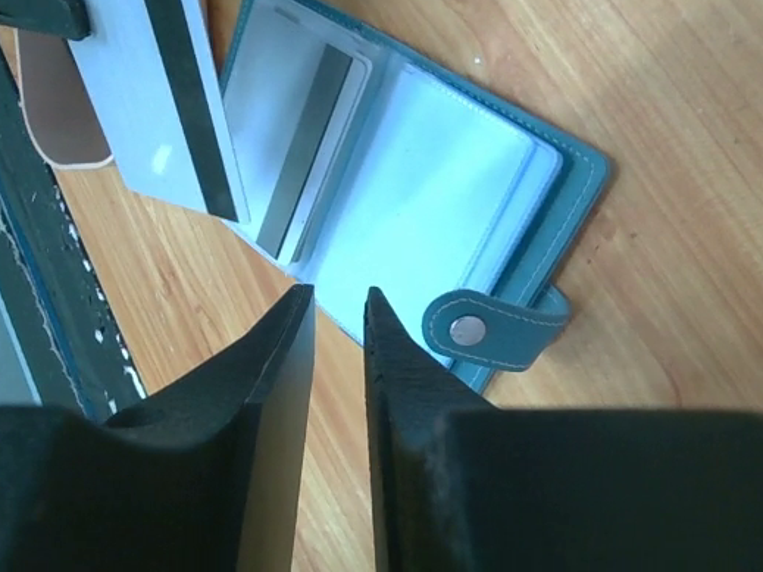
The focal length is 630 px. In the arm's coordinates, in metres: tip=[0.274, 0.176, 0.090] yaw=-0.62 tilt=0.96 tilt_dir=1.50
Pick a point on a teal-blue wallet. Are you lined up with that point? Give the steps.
Teal-blue wallet: at (424, 193)
Where the gripper would land if lowered straight down: (462, 263)
Gap right in the picture ≈ -0.014 m
Gap up in the picture ≈ 0.022 m
Picture right, in the arm's axes = (cos(yaw), sin(yaw)) = (cos(-0.62), sin(-0.62)) = (0.814, -0.581)
Picture up, in the arm's axes = (-sin(yaw), cos(yaw)) = (0.581, 0.814)
Move = gap right * picture right + gap up * picture up = -0.014 * (0.814, -0.581) + 0.022 * (0.581, 0.814) = (0.001, 0.026) m
New position = tip + move = (0.274, 0.176) + (0.001, 0.026) = (0.275, 0.202) m
Distance to move = sqrt(0.001^2 + 0.026^2) = 0.026 m
Lined up (within 0.02 m)? 0.026 >= 0.02, so no
